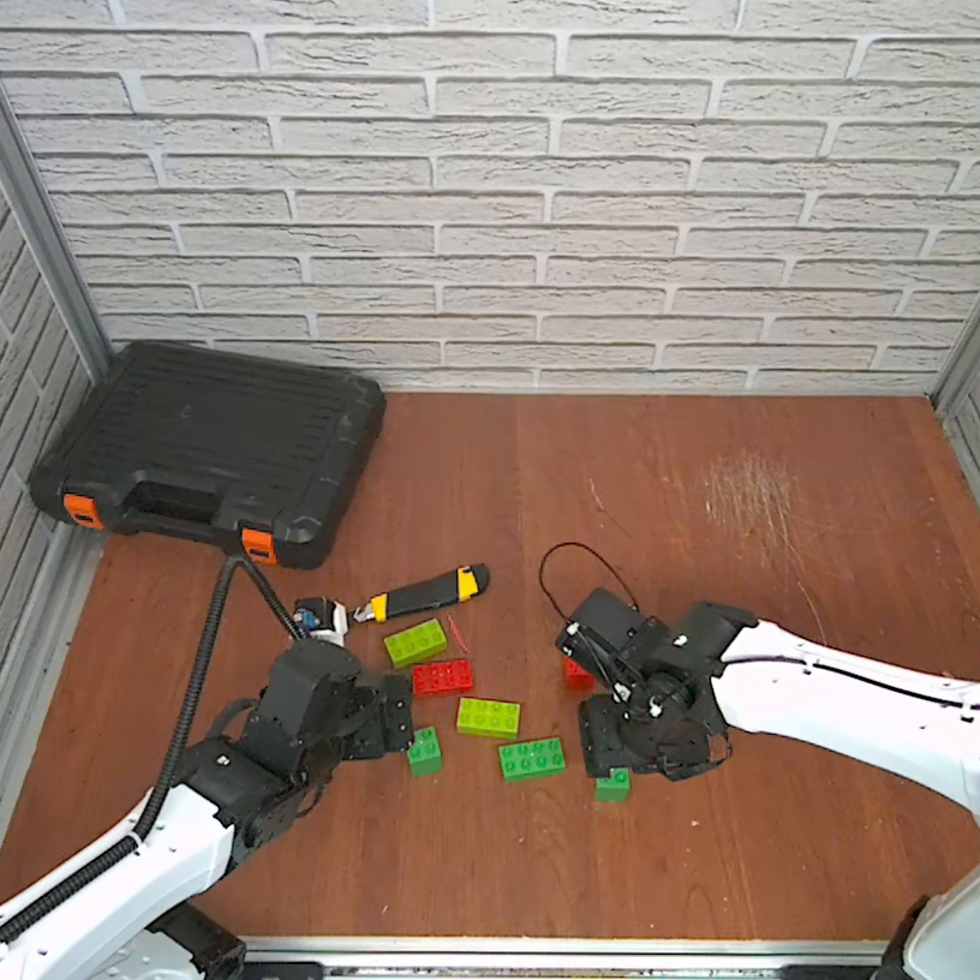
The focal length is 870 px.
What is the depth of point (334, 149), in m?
0.99
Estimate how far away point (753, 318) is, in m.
1.19
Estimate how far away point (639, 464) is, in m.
1.16
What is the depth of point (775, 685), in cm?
56.2
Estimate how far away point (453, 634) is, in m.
0.99
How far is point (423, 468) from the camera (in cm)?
115.1
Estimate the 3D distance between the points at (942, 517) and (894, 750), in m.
0.70
